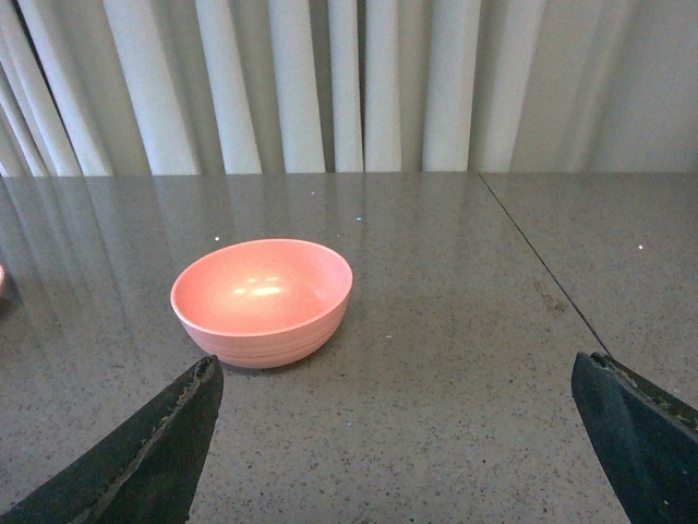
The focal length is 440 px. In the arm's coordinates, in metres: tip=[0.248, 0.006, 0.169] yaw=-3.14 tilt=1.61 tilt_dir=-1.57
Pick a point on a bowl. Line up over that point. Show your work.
Bowl: pixel (263, 300)
Spot straight below the gripper: below the picture
Gap right in the picture ≈ -0.092 m
Gap up in the picture ≈ 0.257 m
Picture right, in the arm's axes = (cos(yaw), sin(yaw)) = (cos(-3.14), sin(-3.14)) = (-1.000, -0.002)
Picture up, in the arm's axes = (-sin(yaw), cos(yaw)) = (0.002, -1.000)
Move = gap right × picture right + gap up × picture up = -0.092 × (-1.000, -0.002) + 0.257 × (0.002, -1.000) = (0.093, -0.257) m
Goal = tip + move = (0.248, 0.006) + (0.093, -0.257) = (0.341, -0.251) m
Length of the move = √(0.093² + (-0.257)²) = 0.273 m
Lined up before moving (within 0.02 m)? 0.273 ≥ 0.02, so no
